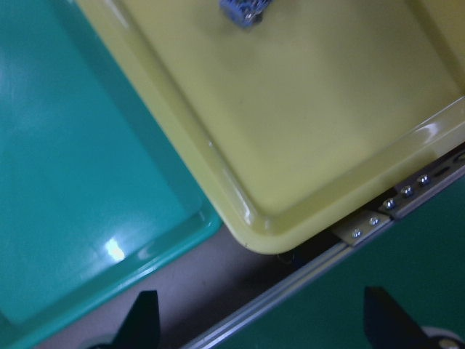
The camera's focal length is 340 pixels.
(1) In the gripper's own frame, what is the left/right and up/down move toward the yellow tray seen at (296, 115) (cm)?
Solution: Right: 4.1 cm; up: 9.3 cm.
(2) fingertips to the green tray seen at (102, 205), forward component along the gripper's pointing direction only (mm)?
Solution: 139 mm.
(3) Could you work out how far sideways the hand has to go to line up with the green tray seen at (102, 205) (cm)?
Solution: Left: 12.7 cm.
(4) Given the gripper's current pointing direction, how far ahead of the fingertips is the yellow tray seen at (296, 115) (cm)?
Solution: 14.2 cm.
